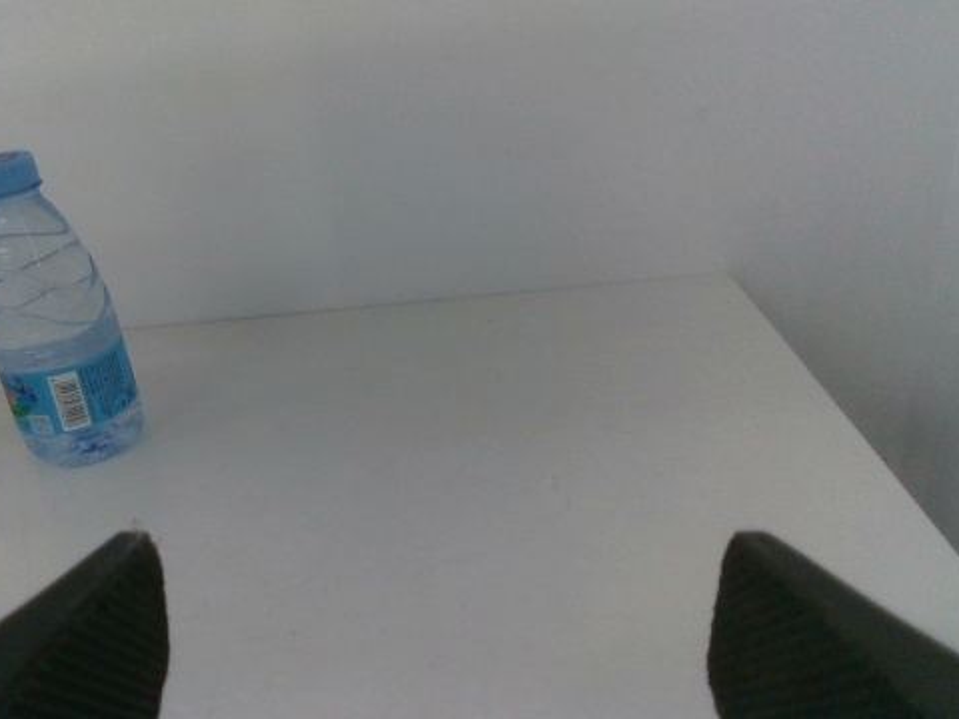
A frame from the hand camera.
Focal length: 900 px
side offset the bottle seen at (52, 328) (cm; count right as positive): -18.1
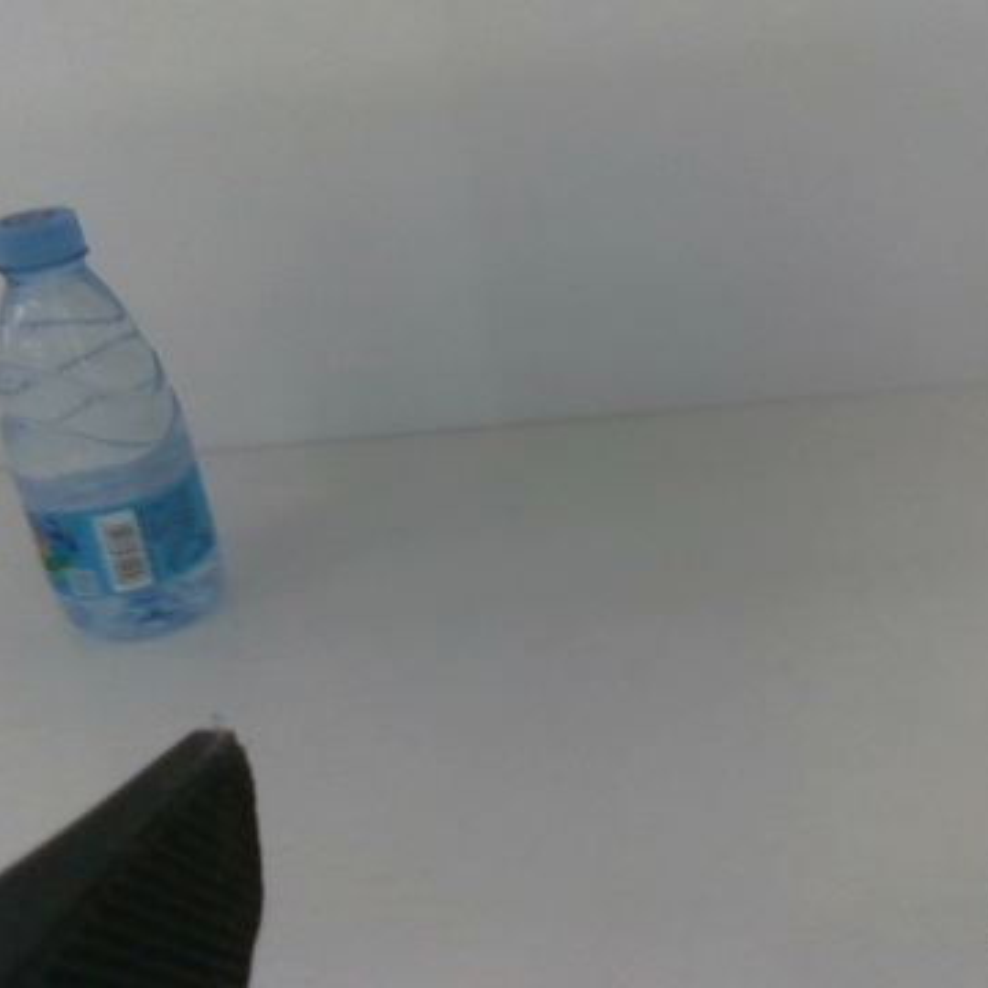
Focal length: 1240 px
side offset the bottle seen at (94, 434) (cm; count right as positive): -18.3
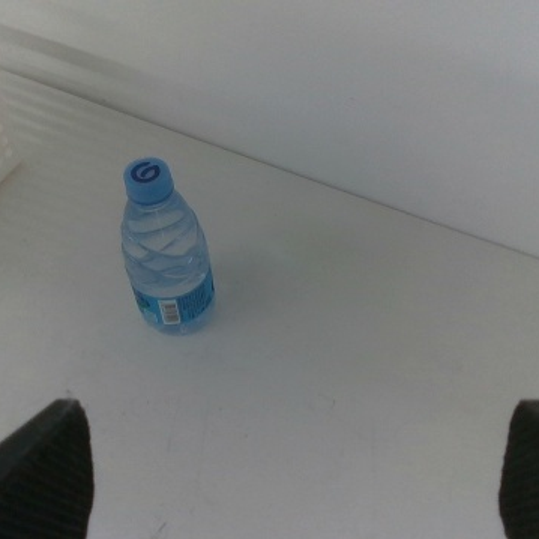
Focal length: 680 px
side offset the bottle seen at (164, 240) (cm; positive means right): -7.5
